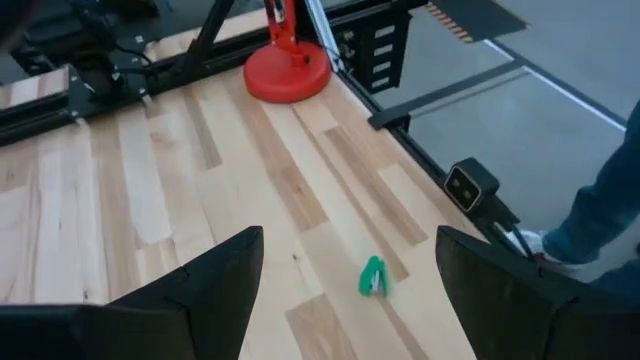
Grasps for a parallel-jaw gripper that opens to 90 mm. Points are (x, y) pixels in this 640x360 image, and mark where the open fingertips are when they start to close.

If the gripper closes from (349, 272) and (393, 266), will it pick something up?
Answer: Yes

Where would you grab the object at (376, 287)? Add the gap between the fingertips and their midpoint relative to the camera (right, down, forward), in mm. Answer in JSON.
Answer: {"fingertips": [[350, 273], [398, 283]], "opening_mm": 49, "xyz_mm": [55, 100, 339]}

